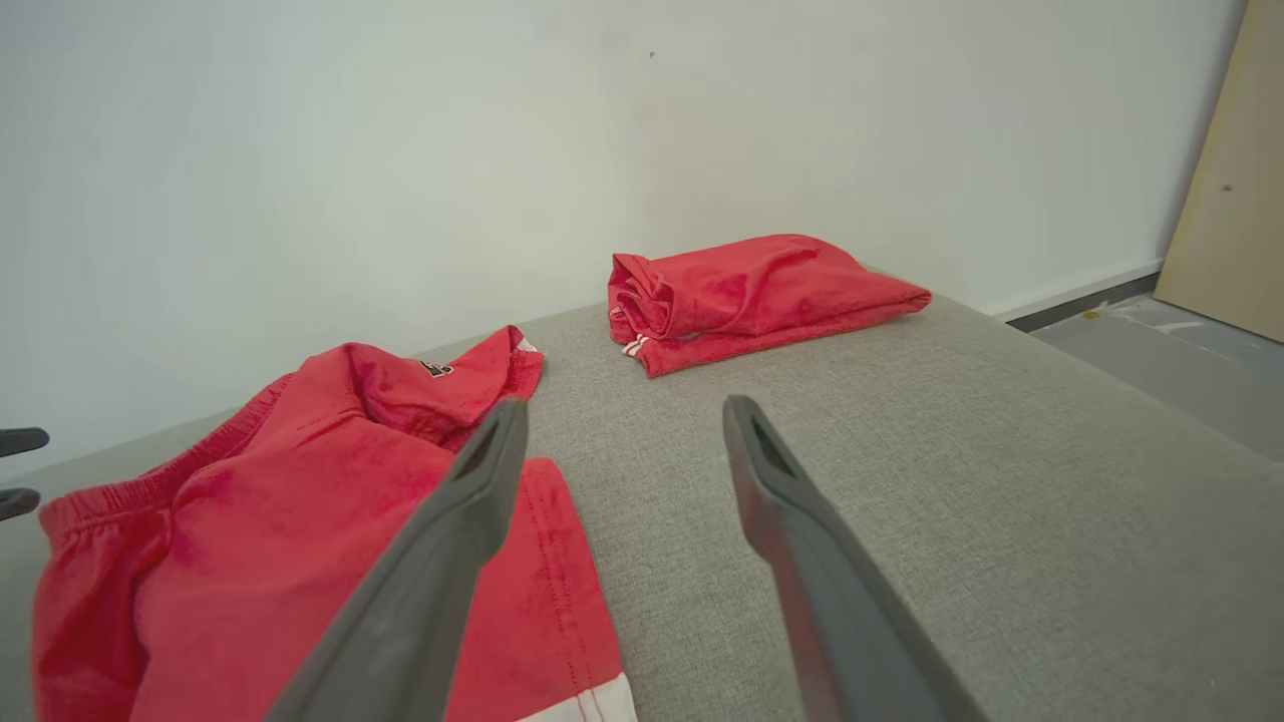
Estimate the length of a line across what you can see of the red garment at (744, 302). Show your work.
Actual span ~ 21.5 cm
Endpoints: (609, 319), (908, 283)
Span in pixels = sqrt((908 - 609)**2 + (319 - 283)**2) = 301 px
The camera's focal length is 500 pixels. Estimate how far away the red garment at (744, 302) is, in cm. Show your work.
Distance = focal length * actual span / span in pixels = 500 * 21.5 / 301 = 35.7 cm
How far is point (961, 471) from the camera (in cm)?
22.5
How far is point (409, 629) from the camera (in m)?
0.062
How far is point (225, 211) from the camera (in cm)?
49.8
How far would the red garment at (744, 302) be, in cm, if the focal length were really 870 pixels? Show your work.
Distance = focal length * actual span / span in pixels = 870 * 21.5 / 301 = 62.1 cm
